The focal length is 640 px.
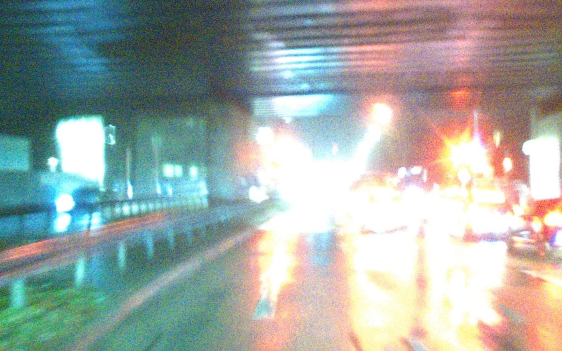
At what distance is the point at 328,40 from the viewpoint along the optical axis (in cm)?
1646

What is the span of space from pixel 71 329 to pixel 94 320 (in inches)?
17.4

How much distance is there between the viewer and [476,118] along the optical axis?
57.0 m

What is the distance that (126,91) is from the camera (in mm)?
25462

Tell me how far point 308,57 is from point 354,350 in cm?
1299

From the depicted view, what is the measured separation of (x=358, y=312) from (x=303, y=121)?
112 feet

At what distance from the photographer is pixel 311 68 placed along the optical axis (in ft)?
64.7

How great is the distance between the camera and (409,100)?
91.2ft

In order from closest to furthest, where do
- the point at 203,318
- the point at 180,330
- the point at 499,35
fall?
the point at 180,330 < the point at 203,318 < the point at 499,35

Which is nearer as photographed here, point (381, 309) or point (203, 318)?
point (203, 318)

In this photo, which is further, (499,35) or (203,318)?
(499,35)

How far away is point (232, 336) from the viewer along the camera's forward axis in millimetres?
6890

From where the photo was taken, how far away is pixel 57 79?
71.0 feet

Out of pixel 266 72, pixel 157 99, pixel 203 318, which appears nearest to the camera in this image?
pixel 203 318

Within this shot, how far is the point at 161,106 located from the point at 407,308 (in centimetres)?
2380

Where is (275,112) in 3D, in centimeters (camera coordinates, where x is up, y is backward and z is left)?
(308, -3298, 28)

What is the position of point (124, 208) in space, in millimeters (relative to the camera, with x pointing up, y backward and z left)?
(-1444, -29198, 7103)

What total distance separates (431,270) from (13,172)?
43393 mm

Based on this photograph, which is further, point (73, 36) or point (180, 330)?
point (73, 36)

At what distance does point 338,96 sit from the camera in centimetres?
2750

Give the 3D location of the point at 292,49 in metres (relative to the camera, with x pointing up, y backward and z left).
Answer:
(3.23, -17.35, -0.31)

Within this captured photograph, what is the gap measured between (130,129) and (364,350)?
74.0m

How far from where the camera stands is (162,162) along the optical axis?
72.7 meters
